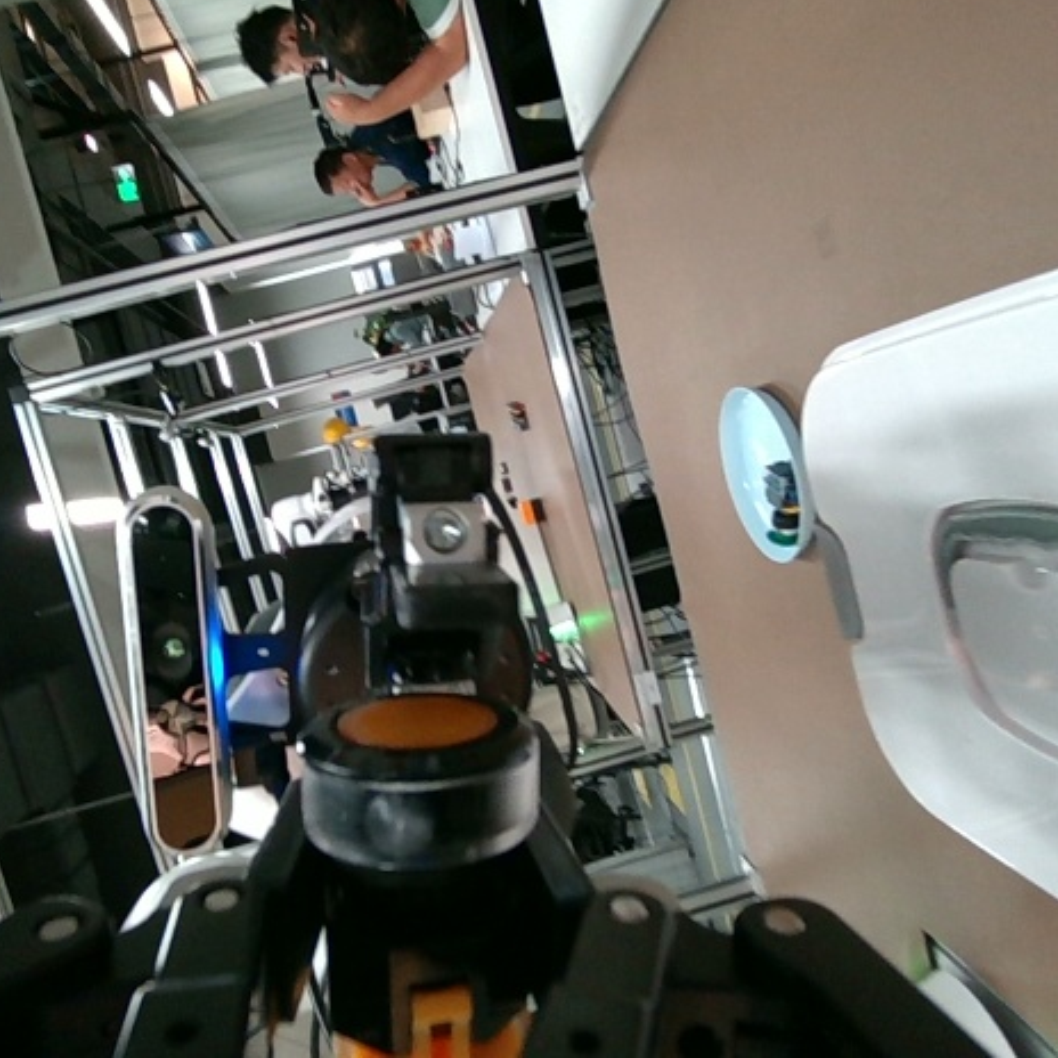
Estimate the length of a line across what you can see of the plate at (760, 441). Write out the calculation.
True span ≈ 18.0 cm
Edge pixels: (749, 388), (782, 563)
Apparent span = √((782 - 749)² + (563 - 388)²) = 178 px
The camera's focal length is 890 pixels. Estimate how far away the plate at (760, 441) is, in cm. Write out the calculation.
Distance = focal length · true span / apparent span = 890 · 18.0 / 178 = 90.0 cm
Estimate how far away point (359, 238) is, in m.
1.322
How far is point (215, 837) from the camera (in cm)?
29.8
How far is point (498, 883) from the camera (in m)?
0.123
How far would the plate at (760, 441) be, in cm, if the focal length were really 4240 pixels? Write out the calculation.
Distance = focal length · true span / apparent span = 4240 · 18.0 / 178 = 428.8 cm
